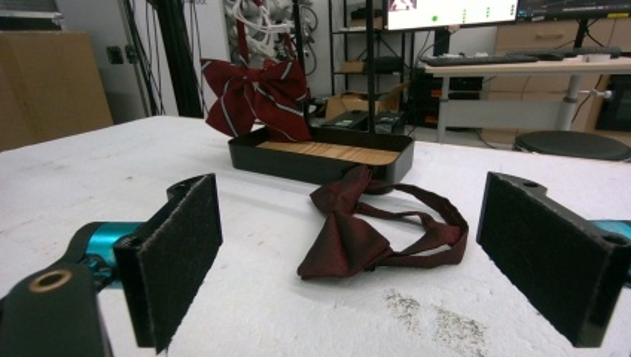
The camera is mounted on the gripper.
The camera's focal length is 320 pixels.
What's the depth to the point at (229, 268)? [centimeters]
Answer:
21.2 centimeters, roughly.
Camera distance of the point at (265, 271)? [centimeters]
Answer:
About 20.8 centimeters from the camera.
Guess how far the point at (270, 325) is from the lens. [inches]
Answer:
That's 6.6 inches.
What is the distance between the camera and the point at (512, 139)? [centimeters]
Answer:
Estimated at 231.8 centimeters.
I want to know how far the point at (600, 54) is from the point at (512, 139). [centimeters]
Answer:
Close to 110.0 centimeters.
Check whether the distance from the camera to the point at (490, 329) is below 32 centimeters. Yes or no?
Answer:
Yes.
